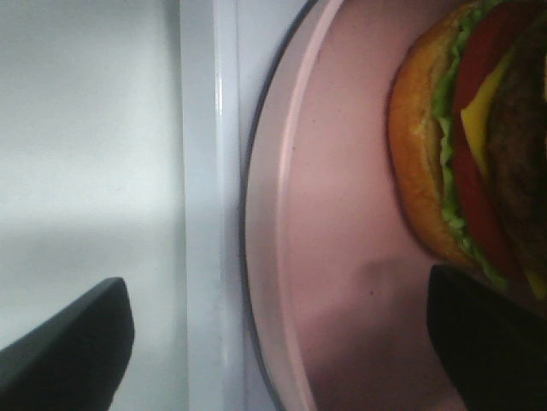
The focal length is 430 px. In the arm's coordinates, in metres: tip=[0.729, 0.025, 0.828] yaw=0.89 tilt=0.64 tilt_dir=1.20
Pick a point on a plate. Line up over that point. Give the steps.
Plate: pixel (338, 267)
Going straight down, the gripper lands at: (240, 300)
Gap right in the image ≈ 0.039 m
Gap up in the image ≈ 0.004 m
Image right, in the arm's axes = (cos(yaw), sin(yaw)) = (cos(0.89), sin(0.89)) = (0.629, 0.777)
Image up, in the arm's axes = (-sin(yaw), cos(yaw)) = (-0.777, 0.629)
Move = gap right * image right + gap up * image up = 0.039 * (0.629, 0.777) + 0.004 * (-0.777, 0.629) = (0.021, 0.033) m
Goal = tip + move = (0.729, 0.025) + (0.021, 0.033) = (0.750, 0.058) m
Length of the move = sqrt(0.021^2 + 0.033^2) = 0.039 m
Lined up to begin with (within 0.02 m)? 0.039 >= 0.02, so no
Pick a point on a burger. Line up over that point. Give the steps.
Burger: pixel (467, 107)
Going straight down, the gripper lands at: (240, 300)
Gap right in the image ≈ 0.064 m
Gap up in the image ≈ 0.061 m
Image right, in the arm's axes = (cos(yaw), sin(yaw)) = (cos(0.89), sin(0.89)) = (0.629, 0.777)
Image up, in the arm's axes = (-sin(yaw), cos(yaw)) = (-0.777, 0.629)
Move = gap right * image right + gap up * image up = 0.064 * (0.629, 0.777) + 0.061 * (-0.777, 0.629) = (-0.007, 0.088) m
Goal = tip + move = (0.729, 0.025) + (-0.007, 0.088) = (0.722, 0.113) m
Length of the move = sqrt((-0.007)^2 + 0.088^2) = 0.088 m
Lined up to begin with (within 0.02 m)? 0.088 >= 0.02, so no
